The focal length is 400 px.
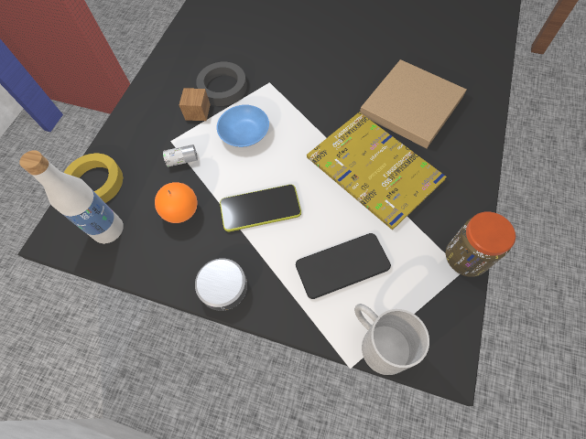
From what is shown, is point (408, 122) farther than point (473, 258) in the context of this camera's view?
Yes

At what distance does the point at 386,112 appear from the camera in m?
0.821

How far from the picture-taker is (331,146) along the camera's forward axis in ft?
2.633

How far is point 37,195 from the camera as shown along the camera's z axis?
5.344ft

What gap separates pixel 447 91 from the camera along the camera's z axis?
2.755 feet

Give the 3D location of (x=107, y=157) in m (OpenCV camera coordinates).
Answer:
(-0.374, -0.125, 0.798)

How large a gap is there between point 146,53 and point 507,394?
2097 millimetres

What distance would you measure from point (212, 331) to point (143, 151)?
2.448 feet

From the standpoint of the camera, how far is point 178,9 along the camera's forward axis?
6.916 ft

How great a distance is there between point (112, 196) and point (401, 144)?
1.919 feet

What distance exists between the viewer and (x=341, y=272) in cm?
68.8

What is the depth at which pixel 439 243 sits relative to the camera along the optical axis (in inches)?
28.12

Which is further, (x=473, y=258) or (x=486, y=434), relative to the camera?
(x=486, y=434)

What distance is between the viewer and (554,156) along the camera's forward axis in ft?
5.285

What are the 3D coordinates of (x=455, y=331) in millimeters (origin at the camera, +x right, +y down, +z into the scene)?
(265, 183, 646)

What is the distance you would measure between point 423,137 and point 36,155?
666mm

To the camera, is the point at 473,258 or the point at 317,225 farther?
the point at 317,225
